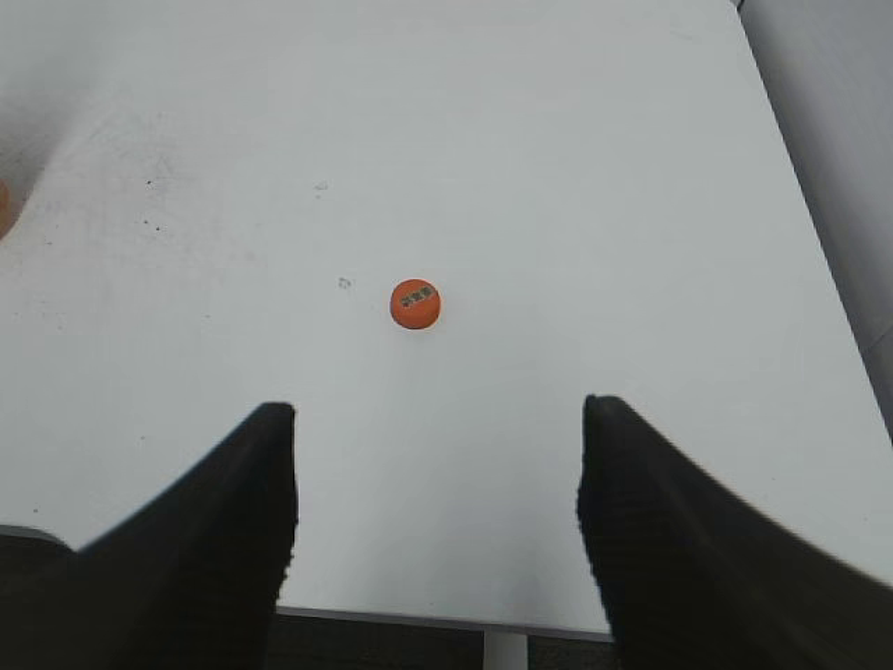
Gripper aimed at the cap, within 2 inches?
a) Yes b) No
Answer: b) No
How far in the gripper's pointing direction does the cap lie beyond the fingertips?
a) 10 inches b) 5 inches
Answer: a) 10 inches
